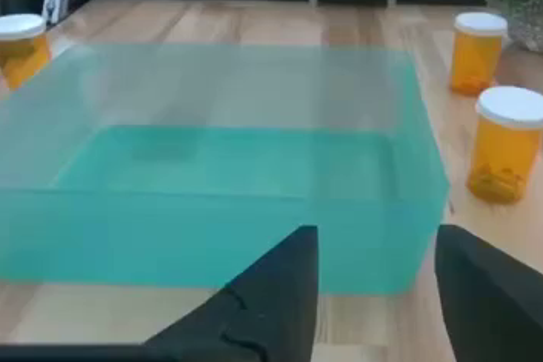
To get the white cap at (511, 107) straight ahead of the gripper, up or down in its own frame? down
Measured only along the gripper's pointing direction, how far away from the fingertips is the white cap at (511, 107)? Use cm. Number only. 20.0
